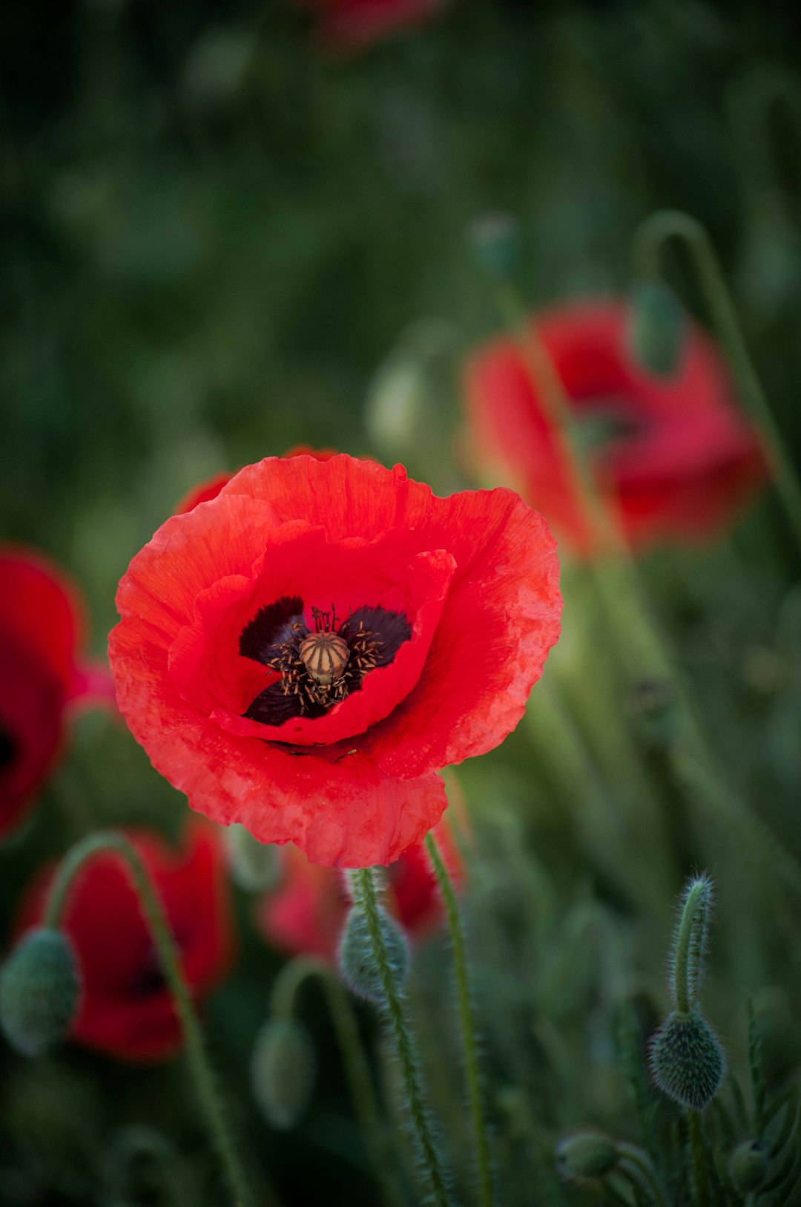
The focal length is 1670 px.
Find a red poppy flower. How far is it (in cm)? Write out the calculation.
Pixel: (331, 648)
Edge pixels: (128, 721), (555, 568)
Apparent size = sqrt((555 - 128)**2 + (721 - 568)**2) = 454 px
Physical size ~ 6.3 cm
Distance = focal length * physical size / apparent size = 1670 * 6.3 / 454 = 23.2 cm
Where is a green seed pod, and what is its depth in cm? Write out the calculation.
Pixel: (282, 1072)
Edge pixels: (282, 1019), (282, 1130)
Apparent size = 1130 - 1019 = 111 px
Physical size ~ 2.0 cm
Distance = focal length * physical size / apparent size = 1670 * 2.0 / 111 = 30.1 cm
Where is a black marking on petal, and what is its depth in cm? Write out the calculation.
Pixel: (280, 707)
Edge pixels: (242, 713), (321, 707)
Apparent size = sqrt((321 - 242)**2 + (713 - 707)**2) = 79 px
Physical size ~ 1.2 cm
Distance = focal length * physical size / apparent size = 1670 * 1.2 / 79 = 25.4 cm
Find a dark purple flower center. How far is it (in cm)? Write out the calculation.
Pixel: (316, 655)
Edge pixels: (244, 713), (409, 624)
Apparent size = sqrt((409 - 244)**2 + (713 - 624)**2) = 187 px
Physical size ~ 2.9 cm
Distance = focal length * physical size / apparent size = 1670 * 2.9 / 187 = 25.9 cm
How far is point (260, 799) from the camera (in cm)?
21.9
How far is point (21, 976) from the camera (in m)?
0.279
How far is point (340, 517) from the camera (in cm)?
24.2
